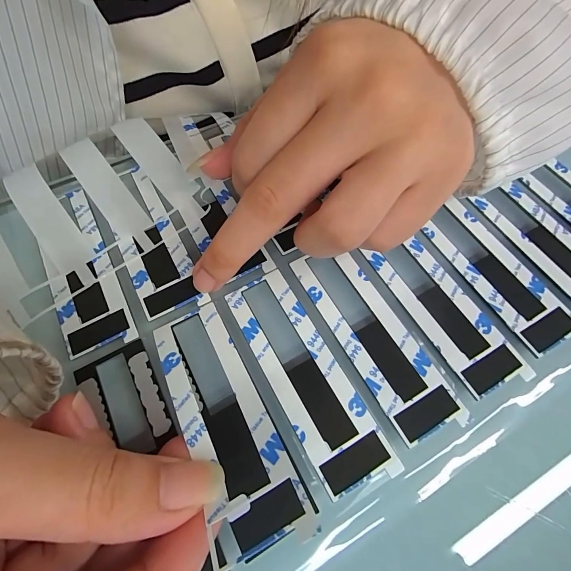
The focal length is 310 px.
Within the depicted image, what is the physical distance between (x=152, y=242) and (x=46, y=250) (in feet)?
0.150

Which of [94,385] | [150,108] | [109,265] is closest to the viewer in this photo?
[94,385]

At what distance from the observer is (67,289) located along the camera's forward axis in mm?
140

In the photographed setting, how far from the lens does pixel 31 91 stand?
157 mm

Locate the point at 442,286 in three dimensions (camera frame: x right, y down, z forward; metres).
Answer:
(0.070, 0.000, 0.140)

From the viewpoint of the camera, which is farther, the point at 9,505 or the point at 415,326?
the point at 415,326

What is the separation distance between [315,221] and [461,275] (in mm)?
85

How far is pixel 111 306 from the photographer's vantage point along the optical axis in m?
0.137

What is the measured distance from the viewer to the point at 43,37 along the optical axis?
0.472 ft

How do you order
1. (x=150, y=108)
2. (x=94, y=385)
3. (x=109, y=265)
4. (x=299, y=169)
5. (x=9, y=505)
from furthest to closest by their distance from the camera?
(x=150, y=108), (x=109, y=265), (x=94, y=385), (x=299, y=169), (x=9, y=505)

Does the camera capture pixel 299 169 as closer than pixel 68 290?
Yes

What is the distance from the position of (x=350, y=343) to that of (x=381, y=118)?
82mm

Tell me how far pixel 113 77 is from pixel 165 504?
0.195 metres

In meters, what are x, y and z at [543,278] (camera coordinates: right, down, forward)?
(0.115, -0.003, 0.140)

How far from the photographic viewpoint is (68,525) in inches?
2.81

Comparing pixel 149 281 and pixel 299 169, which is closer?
pixel 299 169

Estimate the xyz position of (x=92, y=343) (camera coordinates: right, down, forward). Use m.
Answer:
(-0.079, 0.024, 0.130)

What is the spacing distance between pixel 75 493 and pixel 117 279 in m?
0.091

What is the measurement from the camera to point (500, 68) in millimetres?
106

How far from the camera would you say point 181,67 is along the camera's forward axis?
18.2 cm

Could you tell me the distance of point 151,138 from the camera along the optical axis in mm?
161

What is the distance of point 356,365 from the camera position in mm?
126

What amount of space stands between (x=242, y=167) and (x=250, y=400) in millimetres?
84
